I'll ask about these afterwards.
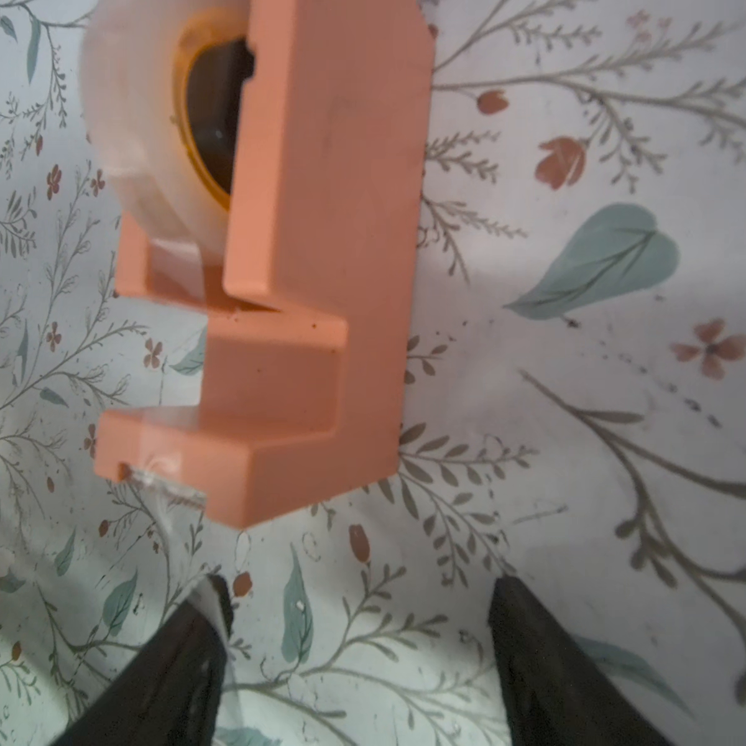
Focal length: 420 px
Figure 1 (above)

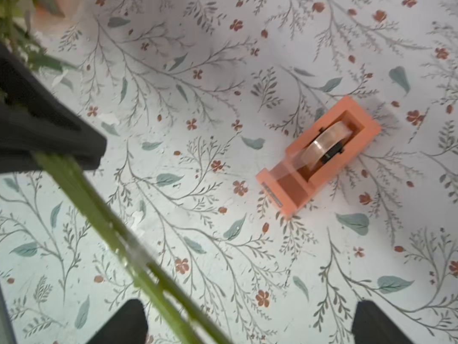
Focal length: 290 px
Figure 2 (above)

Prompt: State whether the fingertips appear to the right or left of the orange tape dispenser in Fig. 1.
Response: right

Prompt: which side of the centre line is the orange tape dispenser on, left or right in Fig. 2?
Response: right

